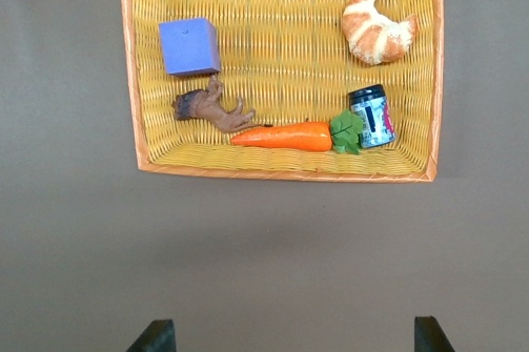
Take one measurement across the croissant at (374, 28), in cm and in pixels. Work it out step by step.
True size ~ 9.6 cm
Edges: (345, 9), (408, 50)
Size in pixels = sqrt((408 - 345)**2 + (50 - 9)**2) = 75 px
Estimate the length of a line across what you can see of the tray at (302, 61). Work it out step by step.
True size ~ 39.5 cm
Edges: (126, 59), (442, 64)
Size in pixels = sqrt((442 - 126)**2 + (64 - 59)**2) = 316 px
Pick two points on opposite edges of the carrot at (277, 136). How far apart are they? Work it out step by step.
True size ~ 13.9 cm
Edges: (232, 136), (330, 136)
Size in pixels = 330 - 232 = 98 px
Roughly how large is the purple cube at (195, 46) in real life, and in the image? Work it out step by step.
True size ~ 6.9 cm
Edges: (162, 51), (217, 43)
Size in pixels = sqrt((217 - 162)**2 + (51 - 43)**2) = 56 px
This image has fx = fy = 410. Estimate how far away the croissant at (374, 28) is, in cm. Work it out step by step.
Distance from the camera = focal length * true size / size in pixels = 410 * 9.6 / 75 = 52.5 cm
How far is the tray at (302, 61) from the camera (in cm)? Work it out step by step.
Distance from the camera = focal length * true size / size in pixels = 410 * 39.5 / 316 = 51.2 cm
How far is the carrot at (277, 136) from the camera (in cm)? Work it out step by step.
Distance from the camera = focal length * true size / size in pixels = 410 * 13.9 / 98 = 58.2 cm
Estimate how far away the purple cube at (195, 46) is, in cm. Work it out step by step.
Distance from the camera = focal length * true size / size in pixels = 410 * 6.9 / 56 = 50.5 cm
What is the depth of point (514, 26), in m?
0.56
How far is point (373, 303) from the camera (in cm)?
62.5
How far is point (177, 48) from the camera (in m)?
0.51
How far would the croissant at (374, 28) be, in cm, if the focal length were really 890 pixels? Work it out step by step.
Distance from the camera = focal length * true size / size in pixels = 890 * 9.6 / 75 = 113.9 cm
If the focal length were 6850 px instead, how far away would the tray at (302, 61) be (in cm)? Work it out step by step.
Distance from the camera = focal length * true size / size in pixels = 6850 * 39.5 / 316 = 856.2 cm
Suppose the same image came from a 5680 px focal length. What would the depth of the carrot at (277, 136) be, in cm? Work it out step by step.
Distance from the camera = focal length * true size / size in pixels = 5680 * 13.9 / 98 = 805.6 cm
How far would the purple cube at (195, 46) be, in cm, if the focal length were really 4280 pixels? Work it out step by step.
Distance from the camera = focal length * true size / size in pixels = 4280 * 6.9 / 56 = 527.4 cm
